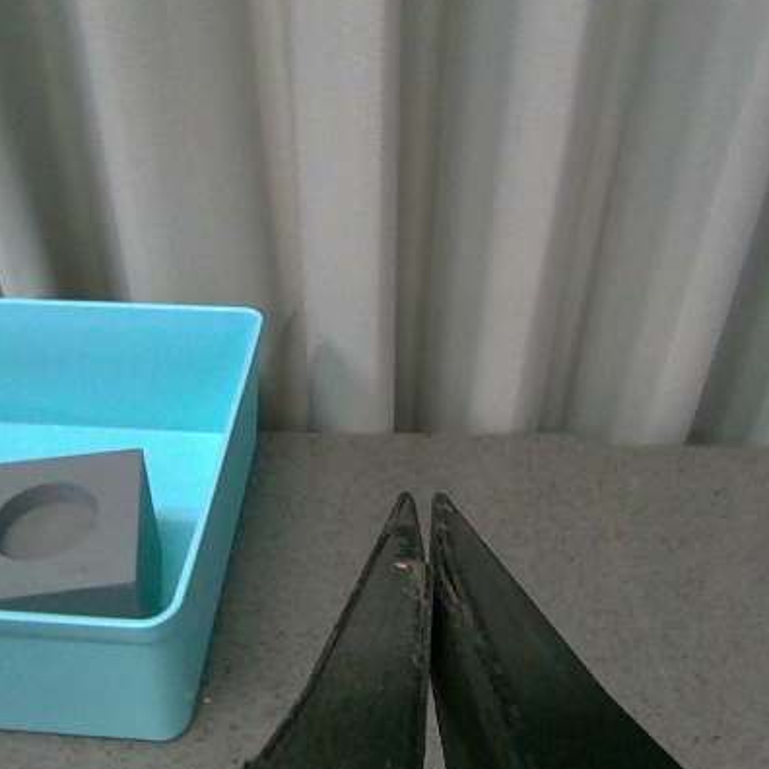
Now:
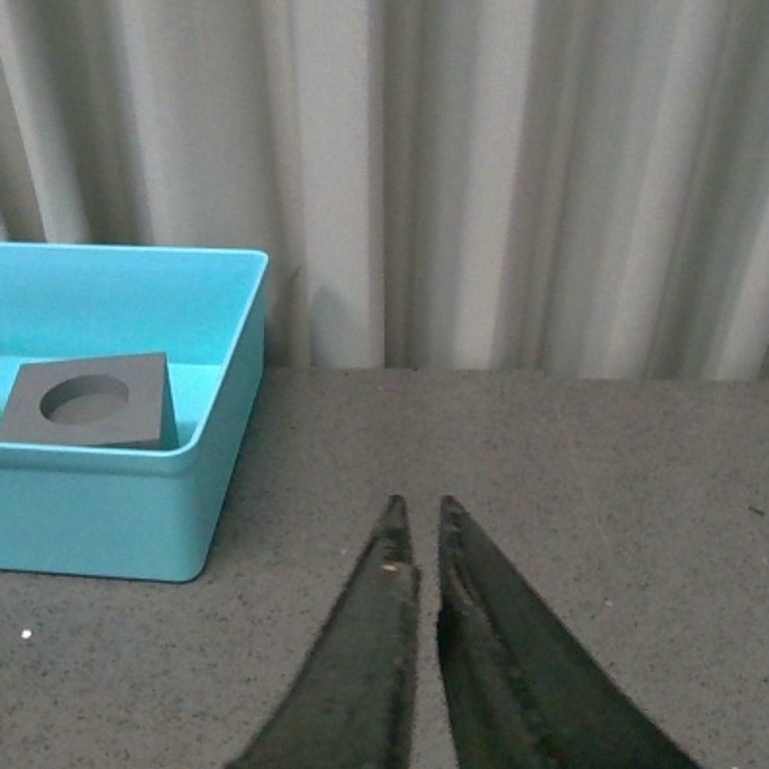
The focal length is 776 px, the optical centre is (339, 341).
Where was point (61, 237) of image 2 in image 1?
[19, 288]
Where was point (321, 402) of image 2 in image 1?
[324, 481]
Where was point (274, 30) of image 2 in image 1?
[268, 51]
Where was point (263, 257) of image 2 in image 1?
[256, 316]
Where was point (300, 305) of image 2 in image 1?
[297, 356]
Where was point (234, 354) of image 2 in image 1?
[224, 462]
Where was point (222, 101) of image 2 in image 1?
[206, 135]
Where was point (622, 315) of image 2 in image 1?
[664, 374]
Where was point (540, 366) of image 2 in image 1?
[568, 422]
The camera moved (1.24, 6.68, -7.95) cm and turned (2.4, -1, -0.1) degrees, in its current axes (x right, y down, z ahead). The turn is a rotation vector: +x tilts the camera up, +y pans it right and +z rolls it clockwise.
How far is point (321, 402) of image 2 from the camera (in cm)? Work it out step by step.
Same point in image 1: (324, 481)
Lens distortion: small
Corrected for the turn = (324, 481) rotated by (-2.4, 1, 0.1) degrees = (337, 515)
Shift in y = 515 - 402 = 113 px
Pixels from centre = 515 - 341 = 174 px
Depth = (focal length × move down - pixels from centre × move ahead) / shift = (776 × 6.68 - 174 × (-7.95)) / 113 = (5183.68 - (-1383.3)) / 113 = 6566.98 / 113 = 58.1 cm
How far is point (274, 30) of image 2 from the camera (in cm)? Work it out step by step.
Same point in image 1: (268, 51)
Lens distortion: small
Corrected for the turn = (268, 51) rotated by (-2.4, 1, 0.1) degrees = (283, 88)
Shift in y = 88 - 30 = 58 px
Pixels from centre = 88 - 341 = -253 px
Depth = (focal length × move down - pixels from centre × move ahead) / shift = (776 × 6.68 - (-253) × (-7.95)) / 58 = (5183.68 - 2011.35) / 58 = 3172.33 / 58 = 54.7 cm
